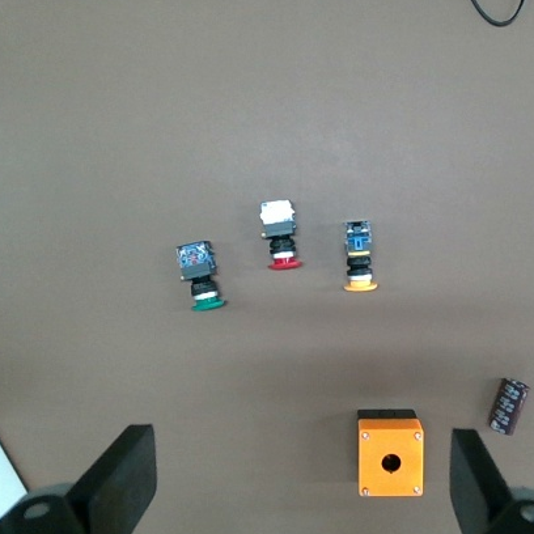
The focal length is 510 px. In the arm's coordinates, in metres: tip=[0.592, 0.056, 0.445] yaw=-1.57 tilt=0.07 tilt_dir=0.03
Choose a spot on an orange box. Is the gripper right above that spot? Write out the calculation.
Orange box: at (391, 437)
Going straight down, the gripper lands at: (329, 290)
Gap right in the image ≈ 0.068 m
Gap up in the image ≈ -0.160 m
Image right, in the arm's axes = (cos(yaw), sin(yaw)) = (cos(-1.57), sin(-1.57)) = (0.001, -1.000)
Image up, in the arm's axes = (-sin(yaw), cos(yaw)) = (1.000, 0.001)
Move = gap right × image right + gap up × image up = 0.068 × (0.001, -1.000) + (-0.160) × (1.000, 0.001) = (-0.160, -0.068) m
New position = tip + move = (0.592, 0.056) + (-0.160, -0.068) = (0.432, -0.012) m
Length of the move = √((-0.160)² + (-0.068)²) = 0.174 m
Lined up (within 0.02 m)? 0.174 ≥ 0.02, so no
